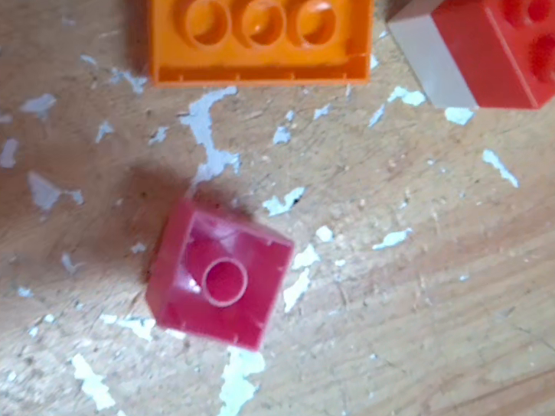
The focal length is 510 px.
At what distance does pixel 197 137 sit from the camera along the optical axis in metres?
0.155

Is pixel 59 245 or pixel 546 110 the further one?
pixel 546 110

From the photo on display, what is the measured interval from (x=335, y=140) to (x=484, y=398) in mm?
114

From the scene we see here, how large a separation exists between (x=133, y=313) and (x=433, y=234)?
0.347ft

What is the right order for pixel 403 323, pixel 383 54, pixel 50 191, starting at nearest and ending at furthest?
1. pixel 50 191
2. pixel 383 54
3. pixel 403 323

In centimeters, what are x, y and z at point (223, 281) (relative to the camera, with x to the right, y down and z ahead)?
(-1.7, 1.9, 14.6)

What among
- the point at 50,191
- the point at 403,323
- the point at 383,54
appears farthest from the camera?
the point at 403,323

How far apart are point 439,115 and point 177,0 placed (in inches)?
3.82

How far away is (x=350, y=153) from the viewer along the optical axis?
0.178 m

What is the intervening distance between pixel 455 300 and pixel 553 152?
0.059 metres

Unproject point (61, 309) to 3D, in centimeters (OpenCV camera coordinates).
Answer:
(-6.6, 2.9, 14.6)

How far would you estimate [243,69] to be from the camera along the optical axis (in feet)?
0.487

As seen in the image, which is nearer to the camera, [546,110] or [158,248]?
[158,248]

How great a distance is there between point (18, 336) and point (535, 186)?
0.182 metres

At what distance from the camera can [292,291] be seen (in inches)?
7.01

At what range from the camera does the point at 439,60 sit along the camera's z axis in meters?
0.169

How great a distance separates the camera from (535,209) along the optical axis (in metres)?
0.213

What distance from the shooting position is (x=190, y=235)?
0.144 metres

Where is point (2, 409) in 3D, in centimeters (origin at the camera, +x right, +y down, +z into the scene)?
(-8.4, 5.9, 14.4)

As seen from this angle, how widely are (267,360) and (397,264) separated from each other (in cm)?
5.4

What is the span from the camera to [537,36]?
0.503 ft

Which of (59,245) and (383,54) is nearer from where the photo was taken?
(59,245)

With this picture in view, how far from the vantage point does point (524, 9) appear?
14.5 centimetres
